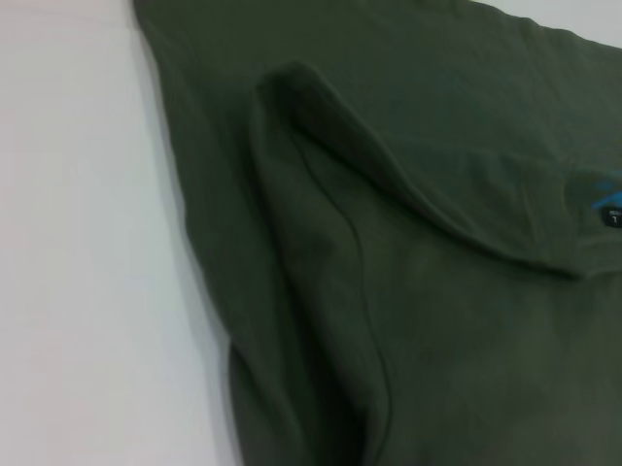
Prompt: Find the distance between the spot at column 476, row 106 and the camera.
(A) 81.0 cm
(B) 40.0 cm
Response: B

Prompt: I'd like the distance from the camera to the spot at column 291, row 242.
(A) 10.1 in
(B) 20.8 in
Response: A

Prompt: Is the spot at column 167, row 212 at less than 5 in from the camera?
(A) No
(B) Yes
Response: A

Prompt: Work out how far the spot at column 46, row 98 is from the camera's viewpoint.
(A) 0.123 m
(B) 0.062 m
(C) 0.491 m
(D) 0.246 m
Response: D

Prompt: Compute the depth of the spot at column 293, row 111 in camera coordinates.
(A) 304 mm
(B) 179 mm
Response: A

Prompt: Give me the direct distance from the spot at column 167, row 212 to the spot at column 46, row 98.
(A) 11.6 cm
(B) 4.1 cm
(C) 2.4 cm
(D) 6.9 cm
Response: D

